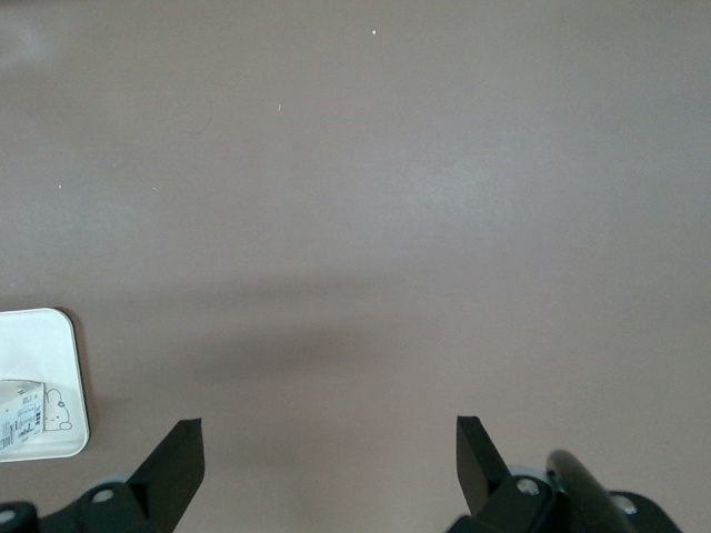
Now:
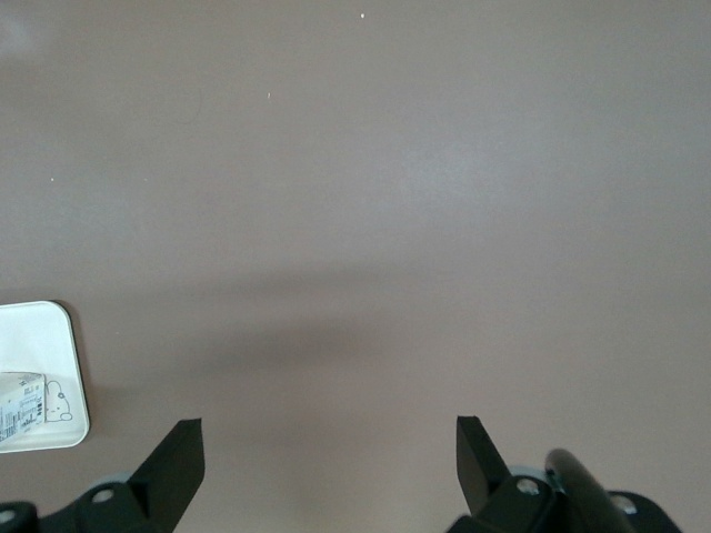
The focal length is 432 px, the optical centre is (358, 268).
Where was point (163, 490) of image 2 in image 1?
on the gripper
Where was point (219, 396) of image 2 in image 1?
[222, 407]
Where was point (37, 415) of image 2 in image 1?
[35, 425]
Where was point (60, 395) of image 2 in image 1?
[60, 404]
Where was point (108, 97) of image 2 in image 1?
[119, 106]
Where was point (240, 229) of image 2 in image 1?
[247, 239]
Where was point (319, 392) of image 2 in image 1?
[323, 404]
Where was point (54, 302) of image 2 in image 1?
[58, 309]
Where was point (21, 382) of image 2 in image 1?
[20, 391]
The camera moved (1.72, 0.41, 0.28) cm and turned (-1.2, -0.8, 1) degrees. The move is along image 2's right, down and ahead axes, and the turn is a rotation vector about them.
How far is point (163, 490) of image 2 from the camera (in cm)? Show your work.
Same point in image 1: it moves with the camera, so can't triangulate
Depth by eye ~ 11.9 cm
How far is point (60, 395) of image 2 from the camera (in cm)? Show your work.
Same point in image 1: (60, 404)
Lens distortion: small
With the camera's turn undone = (60, 404) rotated by (1.2, 0.8, -1) degrees = (73, 398)
Parallax in x = 73 - 60 = 13 px
Pixels from centre = 73 - 358 = -285 px
Depth = (focal length * move right - pixels from centre * move ahead) / parallax = (432 * 1.72 - (-285) * 0.28) / 13 = (743.04 - (-79.8)) / 13 = 822.84 / 13 = 63.3 cm
